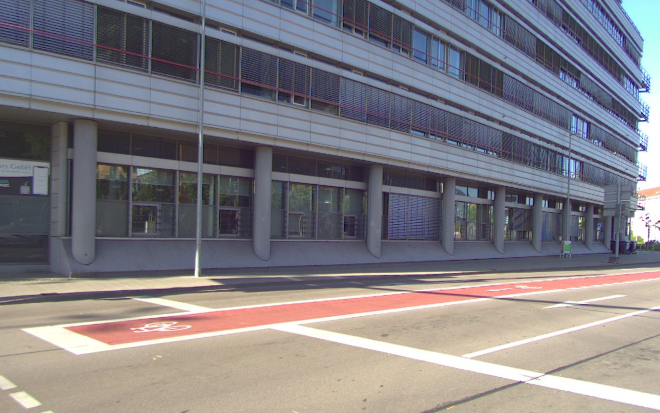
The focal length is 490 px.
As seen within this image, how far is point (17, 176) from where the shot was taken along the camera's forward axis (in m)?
13.9

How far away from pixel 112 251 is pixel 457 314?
398 inches

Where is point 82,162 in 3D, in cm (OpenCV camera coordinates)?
(-690, -119, 1352)

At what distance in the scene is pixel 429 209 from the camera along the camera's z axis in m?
25.3

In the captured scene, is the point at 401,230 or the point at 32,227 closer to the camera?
the point at 32,227

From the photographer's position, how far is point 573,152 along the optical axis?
3695 cm

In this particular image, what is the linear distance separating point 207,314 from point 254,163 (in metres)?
9.88

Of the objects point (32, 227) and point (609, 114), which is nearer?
point (32, 227)

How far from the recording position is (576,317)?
940cm

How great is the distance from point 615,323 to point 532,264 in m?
17.9

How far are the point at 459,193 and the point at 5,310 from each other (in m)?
22.8

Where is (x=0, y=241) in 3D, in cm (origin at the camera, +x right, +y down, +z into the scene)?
(-942, 97, 1365)

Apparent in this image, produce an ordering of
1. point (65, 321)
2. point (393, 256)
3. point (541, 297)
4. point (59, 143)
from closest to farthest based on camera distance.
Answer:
1. point (65, 321)
2. point (541, 297)
3. point (59, 143)
4. point (393, 256)

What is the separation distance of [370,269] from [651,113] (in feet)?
175

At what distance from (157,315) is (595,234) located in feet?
142

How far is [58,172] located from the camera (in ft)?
45.3

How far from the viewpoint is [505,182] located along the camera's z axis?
2908cm

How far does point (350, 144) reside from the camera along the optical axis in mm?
19579

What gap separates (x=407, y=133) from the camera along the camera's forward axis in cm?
2209

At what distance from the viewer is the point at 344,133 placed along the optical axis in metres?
19.4

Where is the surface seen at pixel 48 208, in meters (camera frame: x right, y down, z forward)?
(-8.40, 0.05, 14.35)

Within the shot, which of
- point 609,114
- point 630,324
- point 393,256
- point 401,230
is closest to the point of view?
point 630,324
